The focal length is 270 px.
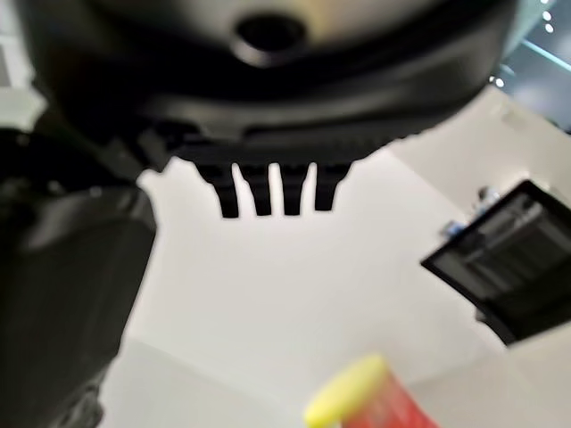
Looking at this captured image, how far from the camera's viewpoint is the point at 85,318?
0.062 metres

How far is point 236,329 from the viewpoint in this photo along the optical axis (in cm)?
67.7

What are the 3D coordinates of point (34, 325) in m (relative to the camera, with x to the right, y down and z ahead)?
(-0.051, 0.021, 0.054)

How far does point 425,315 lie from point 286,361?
1.864 ft

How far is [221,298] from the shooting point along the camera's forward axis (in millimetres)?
704

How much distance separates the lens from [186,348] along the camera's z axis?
0.609 metres

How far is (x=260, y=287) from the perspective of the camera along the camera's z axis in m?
0.765

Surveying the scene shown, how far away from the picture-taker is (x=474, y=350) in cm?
95.2

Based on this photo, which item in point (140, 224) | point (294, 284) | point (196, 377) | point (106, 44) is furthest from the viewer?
point (294, 284)

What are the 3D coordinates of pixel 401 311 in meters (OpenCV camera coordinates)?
(0.403, 0.307, 0.934)

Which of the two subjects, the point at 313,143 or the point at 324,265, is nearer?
the point at 313,143

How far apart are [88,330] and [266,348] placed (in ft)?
2.251

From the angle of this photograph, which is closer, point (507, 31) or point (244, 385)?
point (507, 31)

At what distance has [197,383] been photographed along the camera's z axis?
580mm

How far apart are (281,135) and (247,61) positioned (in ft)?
0.051

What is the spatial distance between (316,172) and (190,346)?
630 millimetres

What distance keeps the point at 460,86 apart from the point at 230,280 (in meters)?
0.737

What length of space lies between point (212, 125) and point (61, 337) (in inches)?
2.26

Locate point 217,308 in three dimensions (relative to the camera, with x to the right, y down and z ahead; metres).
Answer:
(-0.172, 0.218, 0.684)

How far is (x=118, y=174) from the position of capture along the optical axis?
68 mm

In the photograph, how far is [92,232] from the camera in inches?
2.25

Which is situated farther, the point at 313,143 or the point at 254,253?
the point at 254,253

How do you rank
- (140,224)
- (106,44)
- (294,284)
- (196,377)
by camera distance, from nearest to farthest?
(106,44) < (140,224) < (196,377) < (294,284)
